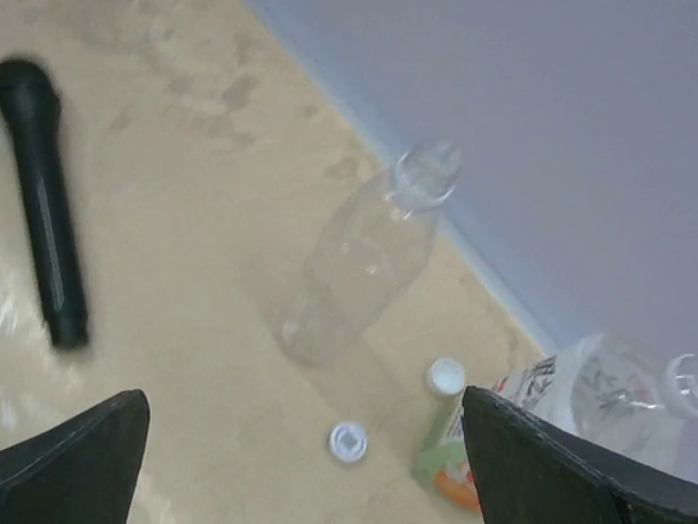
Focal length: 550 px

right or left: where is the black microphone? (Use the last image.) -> left
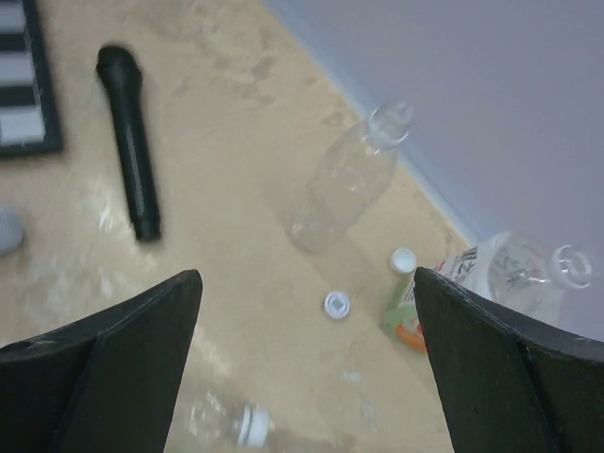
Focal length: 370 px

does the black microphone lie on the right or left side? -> left
